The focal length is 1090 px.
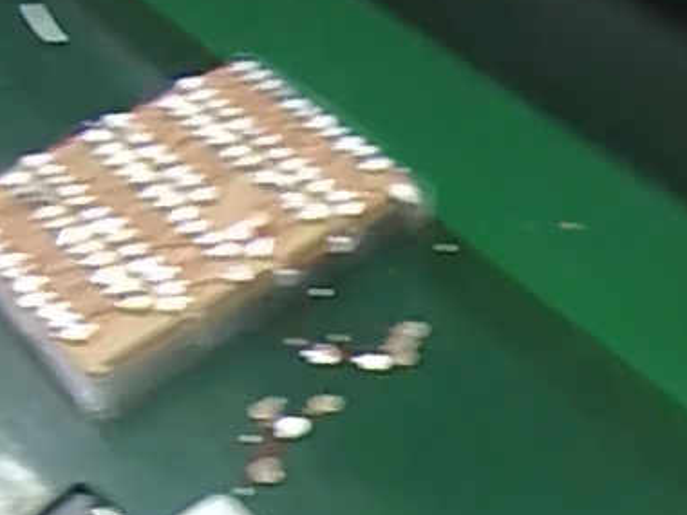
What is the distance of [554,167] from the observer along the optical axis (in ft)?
3.089

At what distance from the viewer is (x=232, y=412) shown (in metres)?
0.512

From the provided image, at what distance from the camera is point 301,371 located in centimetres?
53.6

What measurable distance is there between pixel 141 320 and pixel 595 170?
53.0cm

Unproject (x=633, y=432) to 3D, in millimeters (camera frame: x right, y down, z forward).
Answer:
(146, 88, 536)

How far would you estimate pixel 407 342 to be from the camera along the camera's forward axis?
0.551 metres

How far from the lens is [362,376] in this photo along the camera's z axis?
21.16 inches

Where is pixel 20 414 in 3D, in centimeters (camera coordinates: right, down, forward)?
(-15.0, 7.3, 51.4)

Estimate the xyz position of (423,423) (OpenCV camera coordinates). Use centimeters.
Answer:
(3.9, 8.1, 52.6)

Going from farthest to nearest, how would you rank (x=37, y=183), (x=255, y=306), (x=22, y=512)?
(x=37, y=183), (x=255, y=306), (x=22, y=512)

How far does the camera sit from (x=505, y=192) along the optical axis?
0.950 metres

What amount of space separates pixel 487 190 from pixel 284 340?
454mm

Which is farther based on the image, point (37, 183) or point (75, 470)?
point (37, 183)

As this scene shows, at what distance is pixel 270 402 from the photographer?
0.519 meters

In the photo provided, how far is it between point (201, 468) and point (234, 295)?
0.310 feet

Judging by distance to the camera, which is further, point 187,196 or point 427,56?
point 427,56

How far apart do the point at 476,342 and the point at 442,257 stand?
0.171 feet

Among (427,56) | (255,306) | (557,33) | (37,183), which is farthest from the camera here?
(557,33)

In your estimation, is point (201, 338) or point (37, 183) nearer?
point (201, 338)

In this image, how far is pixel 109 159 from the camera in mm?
611

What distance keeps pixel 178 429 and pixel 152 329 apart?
0.170 feet

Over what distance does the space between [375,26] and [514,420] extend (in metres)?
0.467

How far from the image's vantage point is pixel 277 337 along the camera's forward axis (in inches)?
21.24
